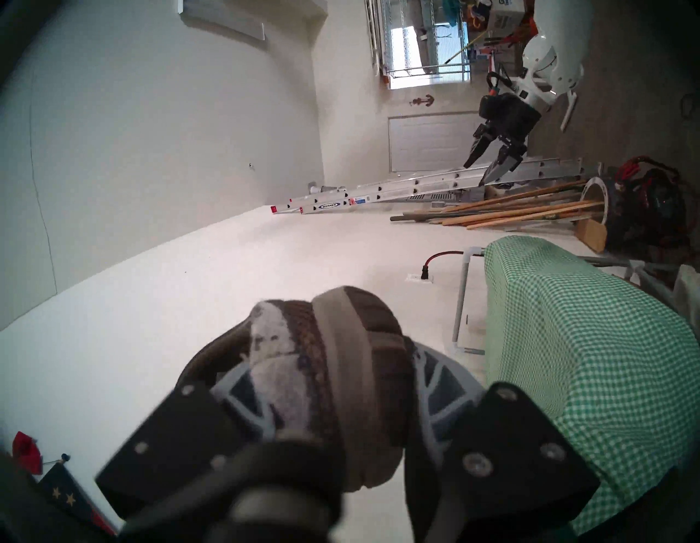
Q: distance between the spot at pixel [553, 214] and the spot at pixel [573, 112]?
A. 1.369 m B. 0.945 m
A
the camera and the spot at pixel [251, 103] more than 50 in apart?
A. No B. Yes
B
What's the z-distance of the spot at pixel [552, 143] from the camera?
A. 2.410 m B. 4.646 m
A
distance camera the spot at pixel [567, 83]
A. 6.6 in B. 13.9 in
B
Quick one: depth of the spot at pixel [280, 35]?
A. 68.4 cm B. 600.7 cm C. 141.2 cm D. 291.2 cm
D
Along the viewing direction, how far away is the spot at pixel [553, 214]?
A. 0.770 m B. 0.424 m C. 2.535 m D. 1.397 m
D
